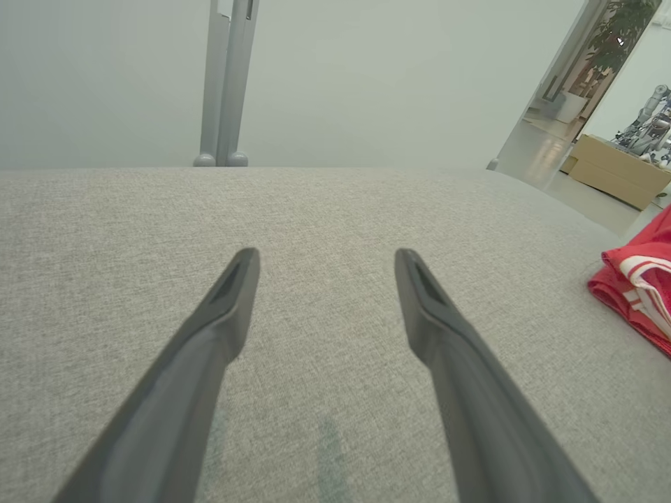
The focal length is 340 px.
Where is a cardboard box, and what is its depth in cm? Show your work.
Position in the image: (606, 168)
Edge pixels: (607, 193), (626, 152)
Size in the image = sqrt((626 - 607)^2 + (193 - 152)^2) = 45 px
Physical size ≈ 27.9 cm
Distance = focal length * physical size / size in the image = 340 * 27.9 / 45 = 210.8 cm
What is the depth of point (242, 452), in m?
0.128
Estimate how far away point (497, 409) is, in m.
0.059
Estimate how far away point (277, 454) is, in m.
0.131
